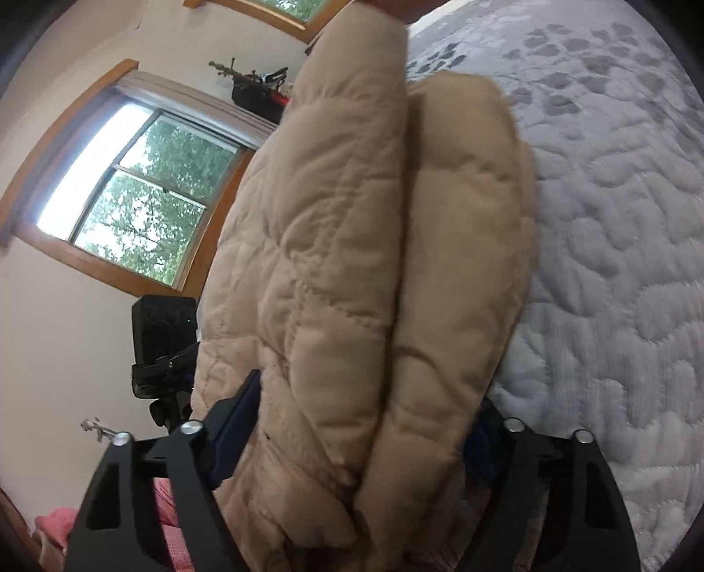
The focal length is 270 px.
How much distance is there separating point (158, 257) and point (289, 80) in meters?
2.06

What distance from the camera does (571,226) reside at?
8.1 centimetres

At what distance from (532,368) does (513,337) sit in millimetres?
15

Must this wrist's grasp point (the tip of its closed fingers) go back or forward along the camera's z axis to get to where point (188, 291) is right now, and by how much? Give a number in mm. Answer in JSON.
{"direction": "forward", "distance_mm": 1401}

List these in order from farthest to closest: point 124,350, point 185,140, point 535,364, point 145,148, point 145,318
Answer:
1. point 185,140
2. point 145,148
3. point 124,350
4. point 145,318
5. point 535,364

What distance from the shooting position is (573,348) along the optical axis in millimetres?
72

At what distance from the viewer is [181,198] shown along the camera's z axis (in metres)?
1.62

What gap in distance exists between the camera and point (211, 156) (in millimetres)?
1849

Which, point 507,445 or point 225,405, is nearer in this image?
point 507,445

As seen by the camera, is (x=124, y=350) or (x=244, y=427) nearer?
(x=244, y=427)

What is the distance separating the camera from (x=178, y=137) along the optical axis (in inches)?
64.58

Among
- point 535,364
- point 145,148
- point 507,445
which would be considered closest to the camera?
point 507,445

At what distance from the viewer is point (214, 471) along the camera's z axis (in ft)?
0.21

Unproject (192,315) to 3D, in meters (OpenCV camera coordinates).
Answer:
(-0.182, 0.018, 0.269)

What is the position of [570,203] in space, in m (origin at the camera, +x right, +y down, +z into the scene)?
(0.093, -0.041, 0.082)

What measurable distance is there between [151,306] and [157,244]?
173.2cm

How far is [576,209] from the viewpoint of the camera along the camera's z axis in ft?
0.26

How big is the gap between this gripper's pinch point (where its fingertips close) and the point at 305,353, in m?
0.06

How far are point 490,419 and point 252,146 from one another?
94.76 inches

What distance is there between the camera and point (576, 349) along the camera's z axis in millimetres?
70

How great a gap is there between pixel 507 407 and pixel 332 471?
0.224ft

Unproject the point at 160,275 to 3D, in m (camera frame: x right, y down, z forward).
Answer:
(-1.280, -0.159, 1.468)

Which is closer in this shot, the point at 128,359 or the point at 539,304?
the point at 539,304

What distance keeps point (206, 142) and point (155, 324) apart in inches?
94.04

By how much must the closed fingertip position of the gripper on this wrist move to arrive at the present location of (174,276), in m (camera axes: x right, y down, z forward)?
(-1.201, -0.191, 1.401)

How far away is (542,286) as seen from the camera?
88 millimetres

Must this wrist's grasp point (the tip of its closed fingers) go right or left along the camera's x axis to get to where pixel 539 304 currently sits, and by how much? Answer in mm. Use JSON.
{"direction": "right", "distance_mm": 72}
